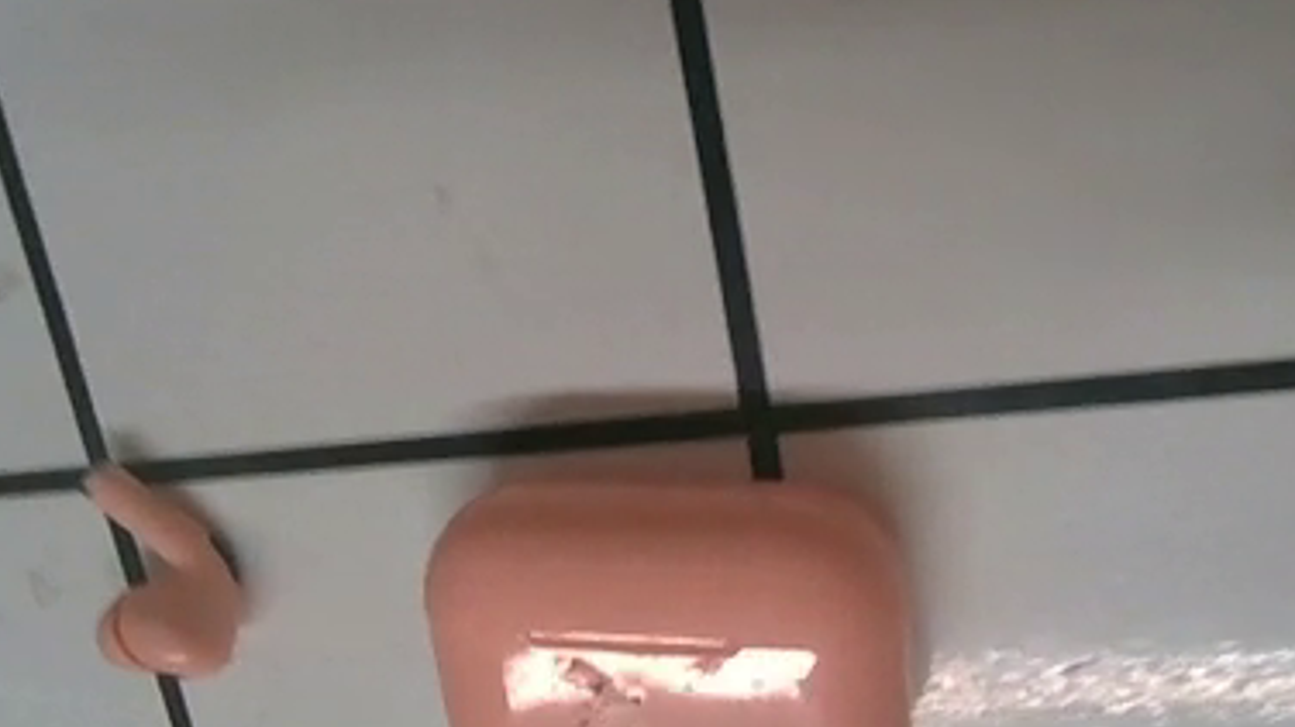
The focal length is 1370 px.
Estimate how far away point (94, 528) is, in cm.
20.1
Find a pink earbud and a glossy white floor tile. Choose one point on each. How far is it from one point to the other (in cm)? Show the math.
Pink earbud: at (167, 628), depth ≈ 18.7 cm
Glossy white floor tile: at (1224, 621), depth ≈ 15.9 cm
Gap across the image ≈ 13.6 cm
Depth gap = 18.7 − 15.9 = 2.8 cm
Distance = √(gap across the image² + depth gap²) = √(13.6² + 2.8²) = 13.9 cm
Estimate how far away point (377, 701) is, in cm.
19.6
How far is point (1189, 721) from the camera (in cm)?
16.4
